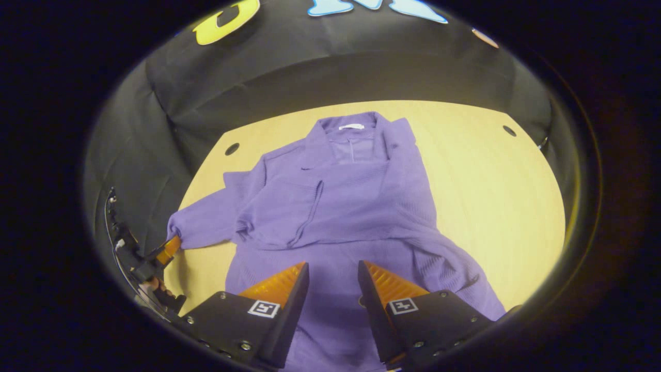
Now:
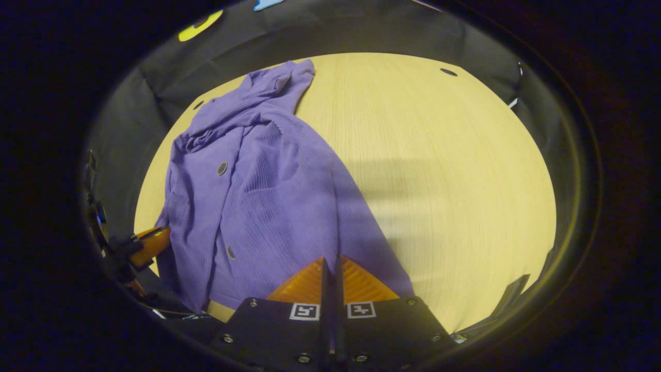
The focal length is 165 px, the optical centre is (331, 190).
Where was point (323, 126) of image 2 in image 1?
[467, 238]
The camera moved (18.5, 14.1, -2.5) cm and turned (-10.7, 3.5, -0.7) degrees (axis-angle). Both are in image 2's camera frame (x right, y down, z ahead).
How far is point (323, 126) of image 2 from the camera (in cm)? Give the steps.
In image 1: (467, 238)
Lens distortion: too large to triangulate
Depth by eye ≈ 20.8 cm
